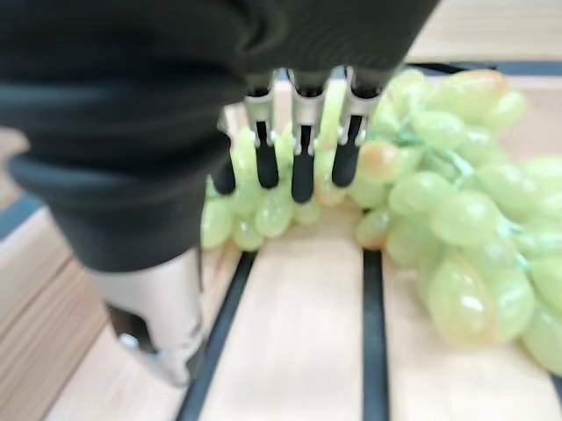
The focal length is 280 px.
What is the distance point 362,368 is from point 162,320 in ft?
0.308

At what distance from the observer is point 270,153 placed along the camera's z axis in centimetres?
15.2

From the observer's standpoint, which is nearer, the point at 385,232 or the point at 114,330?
the point at 114,330

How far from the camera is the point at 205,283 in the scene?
16.2cm

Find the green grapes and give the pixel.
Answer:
[456,237]

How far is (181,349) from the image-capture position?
0.073 m

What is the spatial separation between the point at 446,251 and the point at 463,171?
47 mm

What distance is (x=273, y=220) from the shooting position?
6.22 inches

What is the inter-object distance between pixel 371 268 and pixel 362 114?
0.084 m

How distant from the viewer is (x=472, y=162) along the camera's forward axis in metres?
0.146

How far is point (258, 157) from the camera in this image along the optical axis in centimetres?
15.4

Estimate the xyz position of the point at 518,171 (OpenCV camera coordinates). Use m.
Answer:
(0.115, -0.023, 0.129)

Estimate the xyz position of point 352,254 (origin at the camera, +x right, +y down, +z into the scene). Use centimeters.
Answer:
(5.0, 2.0, 16.6)

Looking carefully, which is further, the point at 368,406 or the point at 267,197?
the point at 267,197

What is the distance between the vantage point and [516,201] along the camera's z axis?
126mm

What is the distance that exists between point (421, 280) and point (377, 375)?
1.99 inches

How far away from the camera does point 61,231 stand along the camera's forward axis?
0.056 metres
